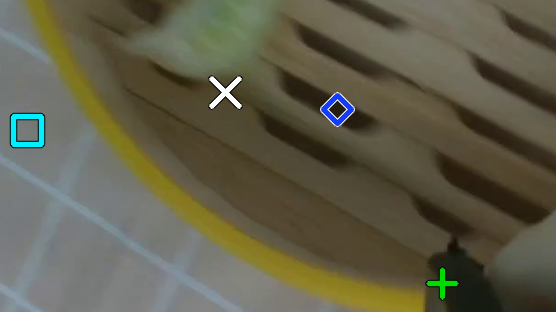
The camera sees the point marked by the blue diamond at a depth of 24cm.
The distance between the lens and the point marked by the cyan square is 29cm.
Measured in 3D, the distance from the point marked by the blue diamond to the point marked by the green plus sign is 14cm.
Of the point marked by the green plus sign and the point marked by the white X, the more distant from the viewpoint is the point marked by the white X.
